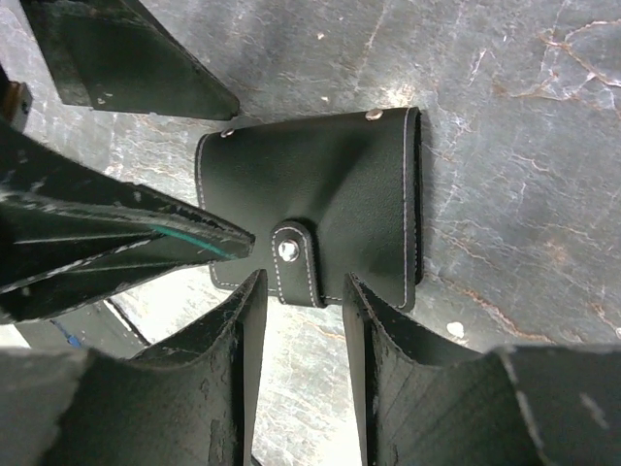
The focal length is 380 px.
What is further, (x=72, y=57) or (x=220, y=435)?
(x=72, y=57)

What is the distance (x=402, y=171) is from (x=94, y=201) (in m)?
0.102

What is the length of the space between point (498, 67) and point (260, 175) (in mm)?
103

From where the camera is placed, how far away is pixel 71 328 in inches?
11.88

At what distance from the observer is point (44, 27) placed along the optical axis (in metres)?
0.141

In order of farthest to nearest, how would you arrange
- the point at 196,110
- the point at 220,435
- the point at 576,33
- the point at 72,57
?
1. the point at 196,110
2. the point at 72,57
3. the point at 576,33
4. the point at 220,435

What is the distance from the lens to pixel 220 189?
18.5cm

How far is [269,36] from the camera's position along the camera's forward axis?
174mm

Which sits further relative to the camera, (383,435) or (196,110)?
(196,110)

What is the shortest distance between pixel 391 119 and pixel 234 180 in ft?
0.257

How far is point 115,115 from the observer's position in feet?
0.766

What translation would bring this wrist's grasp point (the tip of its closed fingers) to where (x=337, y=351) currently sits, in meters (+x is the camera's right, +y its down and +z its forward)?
(0.016, 0.040, 0.038)

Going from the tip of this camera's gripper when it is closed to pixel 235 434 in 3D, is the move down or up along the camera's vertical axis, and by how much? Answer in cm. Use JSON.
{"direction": "down", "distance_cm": 2.5}

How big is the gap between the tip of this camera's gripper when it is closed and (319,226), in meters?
0.026

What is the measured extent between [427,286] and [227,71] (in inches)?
5.51

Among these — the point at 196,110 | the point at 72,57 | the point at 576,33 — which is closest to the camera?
the point at 576,33

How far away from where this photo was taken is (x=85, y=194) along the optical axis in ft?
0.311

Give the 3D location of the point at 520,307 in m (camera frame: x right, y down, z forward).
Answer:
(0.081, 0.028, 0.144)

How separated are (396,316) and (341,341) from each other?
0.094 meters

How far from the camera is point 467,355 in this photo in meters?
0.069

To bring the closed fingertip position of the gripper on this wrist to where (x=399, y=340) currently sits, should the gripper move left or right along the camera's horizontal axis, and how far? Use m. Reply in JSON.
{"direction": "right", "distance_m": 0.021}

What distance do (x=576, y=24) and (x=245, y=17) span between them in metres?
0.134

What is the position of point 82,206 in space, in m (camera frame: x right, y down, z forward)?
(-0.056, -0.007, 0.093)

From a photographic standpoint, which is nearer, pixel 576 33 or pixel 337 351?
pixel 576 33

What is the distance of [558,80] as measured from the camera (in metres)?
0.126

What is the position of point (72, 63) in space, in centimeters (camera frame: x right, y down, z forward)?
(-9.6, -6.9, 15.2)

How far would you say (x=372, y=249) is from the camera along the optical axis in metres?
0.154
